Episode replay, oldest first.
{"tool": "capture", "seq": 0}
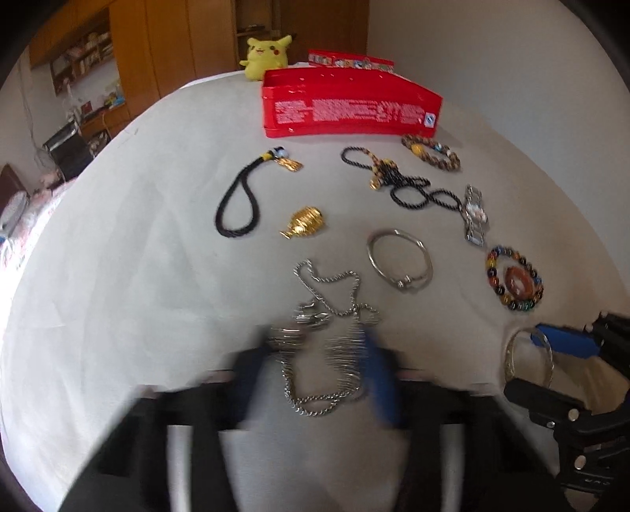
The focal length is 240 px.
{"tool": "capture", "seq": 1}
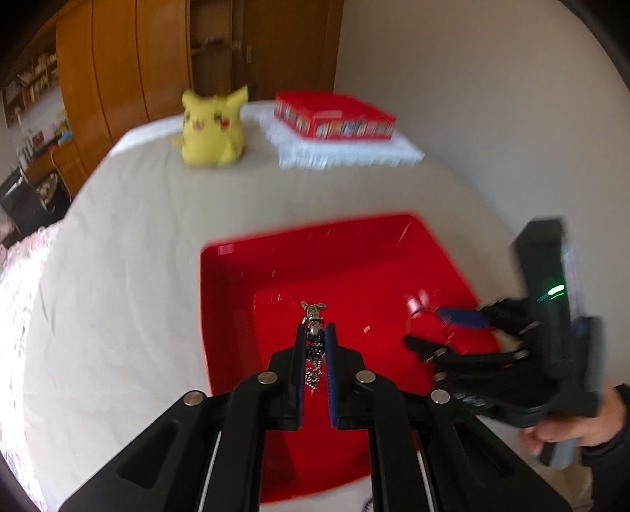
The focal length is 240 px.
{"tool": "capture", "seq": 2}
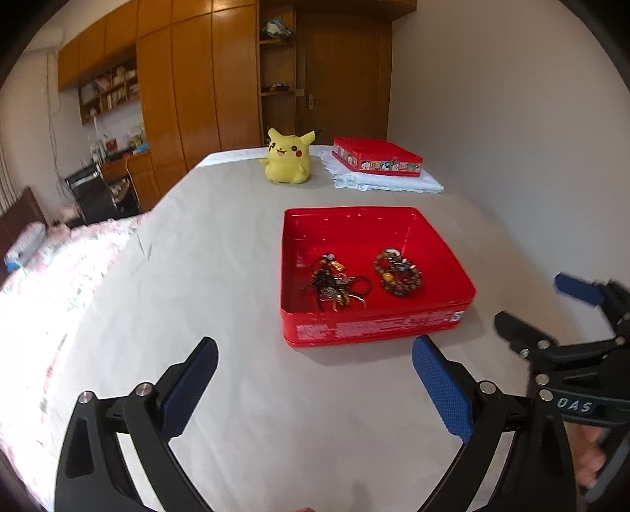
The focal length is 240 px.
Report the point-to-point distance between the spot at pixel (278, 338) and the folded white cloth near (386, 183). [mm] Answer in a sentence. The straight-line distance between the spot at pixel (278, 338) and the folded white cloth near (386, 183) is 532 millimetres.
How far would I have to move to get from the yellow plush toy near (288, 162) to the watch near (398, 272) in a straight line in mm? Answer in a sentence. In the real scene, the yellow plush toy near (288, 162) and the watch near (398, 272) are separated by 411 millimetres, point to point.
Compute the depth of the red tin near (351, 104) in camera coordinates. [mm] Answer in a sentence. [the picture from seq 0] Looking through the camera, the red tin near (351, 104) is about 240 millimetres away.
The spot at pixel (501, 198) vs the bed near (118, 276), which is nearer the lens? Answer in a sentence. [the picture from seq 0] Of the spot at pixel (501, 198) and the bed near (118, 276), the lower depth value goes to the bed near (118, 276).
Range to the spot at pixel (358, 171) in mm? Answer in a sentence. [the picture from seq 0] The camera depth at the spot at pixel (358, 171) is 217 millimetres.
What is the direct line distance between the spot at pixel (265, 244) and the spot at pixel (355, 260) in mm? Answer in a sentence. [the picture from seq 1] Between the spot at pixel (265, 244) and the spot at pixel (355, 260), the distance is 117 millimetres.
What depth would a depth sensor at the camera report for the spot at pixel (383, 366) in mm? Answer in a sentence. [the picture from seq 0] The spot at pixel (383, 366) lies at roughly 89 millimetres from the camera.
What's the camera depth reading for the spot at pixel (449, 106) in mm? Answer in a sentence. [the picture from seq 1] From where the picture was taken, the spot at pixel (449, 106) is about 888 millimetres away.
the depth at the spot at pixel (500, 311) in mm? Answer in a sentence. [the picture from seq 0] The z-distance from the camera to the spot at pixel (500, 311) is 127 millimetres.
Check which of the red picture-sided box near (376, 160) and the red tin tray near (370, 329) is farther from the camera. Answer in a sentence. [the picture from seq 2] Looking at the red picture-sided box near (376, 160) and the red tin tray near (370, 329), the one further back is the red picture-sided box.
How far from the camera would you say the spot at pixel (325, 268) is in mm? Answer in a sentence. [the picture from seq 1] The camera is separated from the spot at pixel (325, 268) by 285 millimetres.
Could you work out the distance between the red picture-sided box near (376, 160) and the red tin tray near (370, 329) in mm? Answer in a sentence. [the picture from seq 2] A string stretched from the red picture-sided box near (376, 160) to the red tin tray near (370, 329) would measure 548 millimetres.
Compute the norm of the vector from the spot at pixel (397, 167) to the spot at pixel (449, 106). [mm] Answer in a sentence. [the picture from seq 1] The distance of the spot at pixel (397, 167) from the spot at pixel (449, 106) is about 901 millimetres.
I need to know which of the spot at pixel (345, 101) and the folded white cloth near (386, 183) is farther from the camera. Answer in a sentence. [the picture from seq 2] Of the spot at pixel (345, 101) and the folded white cloth near (386, 183), the camera is farther from the spot at pixel (345, 101).
